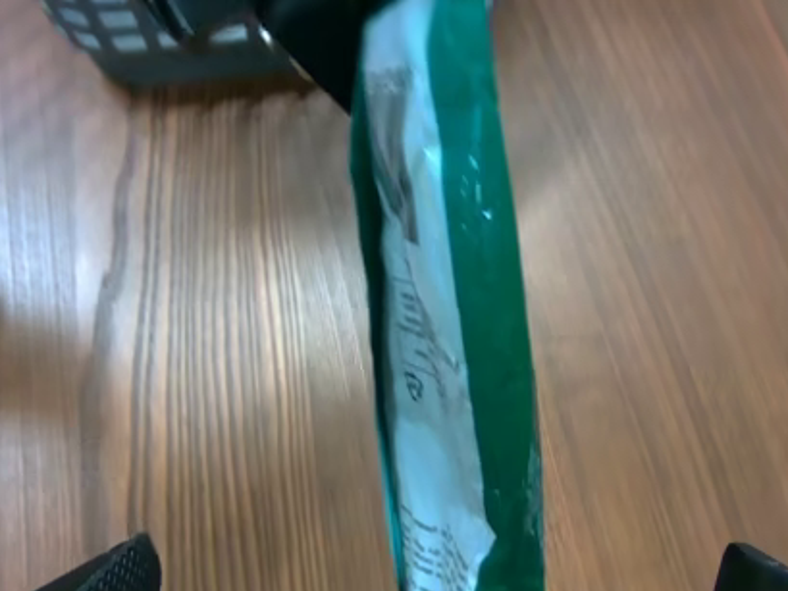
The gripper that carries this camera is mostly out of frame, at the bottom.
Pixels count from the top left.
I want to touch the green packet. How should I move, in my own frame in centimetres? No need to be exact. Answer in JSON. Use signs: + is right and down and forward. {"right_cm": 0, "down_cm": -5, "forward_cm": 4}
